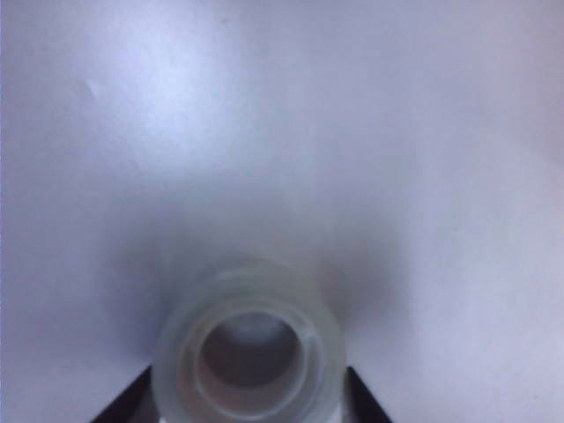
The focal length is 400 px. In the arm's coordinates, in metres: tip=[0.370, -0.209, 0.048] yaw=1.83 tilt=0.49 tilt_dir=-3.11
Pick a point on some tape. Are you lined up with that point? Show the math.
Tape: pixel (249, 352)
Spot straight below the gripper: (249, 352)
Error right in the picture ≈ 0.000 m
Error up in the picture ≈ -0.001 m
Picture right, in the arm's axes = (cos(yaw), sin(yaw)) = (cos(1.83), sin(1.83)) = (-0.256, 0.967)
Picture up, in the arm's axes = (-sin(yaw), cos(yaw)) = (-0.967, -0.256)
Move = error right * picture right + error up * picture up = 0.000 * (-0.256, 0.967) + (-0.001) * (-0.967, -0.256) = (0.001, 0.000) m
New position = tip + move = (0.370, -0.209) + (0.001, 0.000) = (0.371, -0.209) m
Distance to move = sqrt(0.001^2 + 0.000^2) = 0.001 m
Lined up (within 0.02 m)? 0.001 < 0.02, so yes
